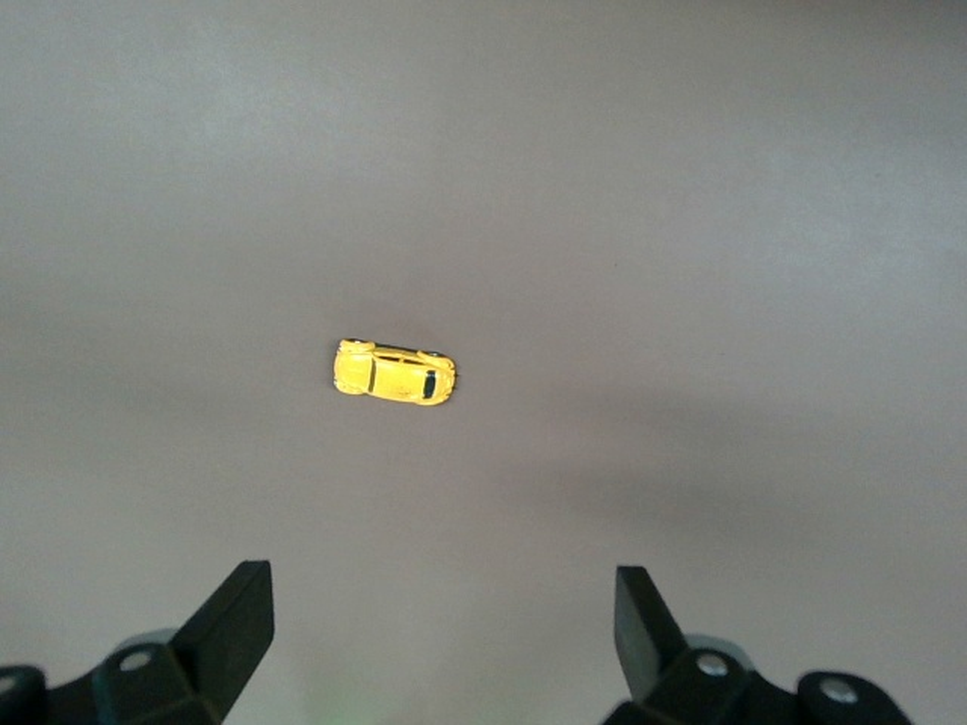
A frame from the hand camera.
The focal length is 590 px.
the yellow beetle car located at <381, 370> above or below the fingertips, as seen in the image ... above
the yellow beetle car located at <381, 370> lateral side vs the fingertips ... left
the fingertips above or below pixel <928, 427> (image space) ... below
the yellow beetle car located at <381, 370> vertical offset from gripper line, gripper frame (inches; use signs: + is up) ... 0.6
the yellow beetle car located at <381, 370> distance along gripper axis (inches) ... 13.3
